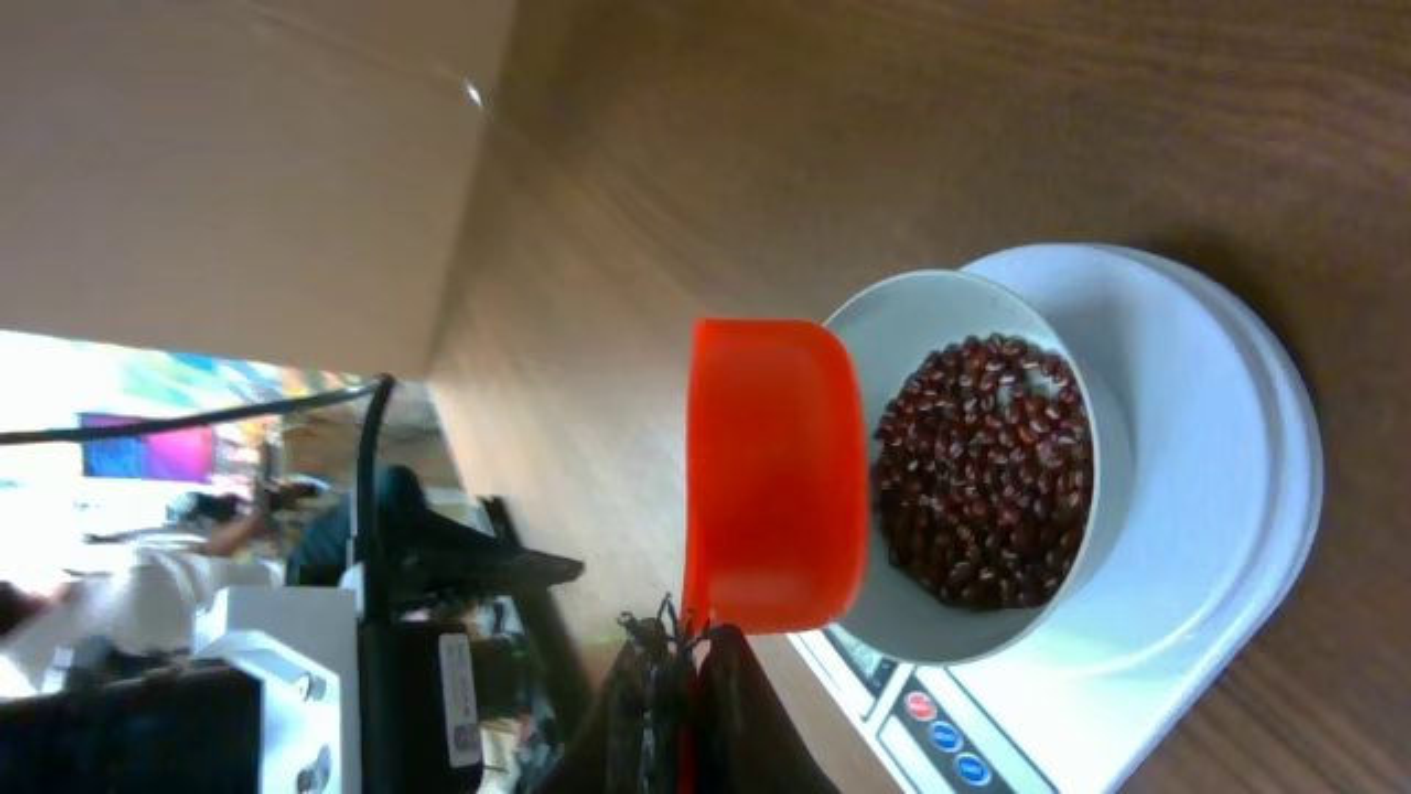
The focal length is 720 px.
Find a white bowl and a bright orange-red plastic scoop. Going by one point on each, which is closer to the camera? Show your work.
White bowl: at (933, 307), depth ≈ 24.3 cm
Bright orange-red plastic scoop: at (777, 455), depth ≈ 11.6 cm
Comparison: 11.6 < 24.3
Closer: bright orange-red plastic scoop
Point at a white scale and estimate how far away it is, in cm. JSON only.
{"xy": [1046, 717], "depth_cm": 24.1}
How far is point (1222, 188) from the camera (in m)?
0.23
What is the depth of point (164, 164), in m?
0.76
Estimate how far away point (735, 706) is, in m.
0.07
